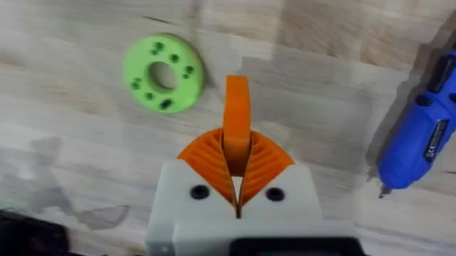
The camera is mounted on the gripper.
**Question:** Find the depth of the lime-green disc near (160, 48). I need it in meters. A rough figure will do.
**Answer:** 0.28 meters or so.

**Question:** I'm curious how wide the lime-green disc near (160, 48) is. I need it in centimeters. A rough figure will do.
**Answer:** It's about 9 centimeters across.

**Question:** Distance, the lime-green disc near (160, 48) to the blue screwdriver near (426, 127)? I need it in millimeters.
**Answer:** Straight line: 282 millimeters.

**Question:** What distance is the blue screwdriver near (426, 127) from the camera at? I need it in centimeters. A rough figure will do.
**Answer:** Roughly 26 centimeters.

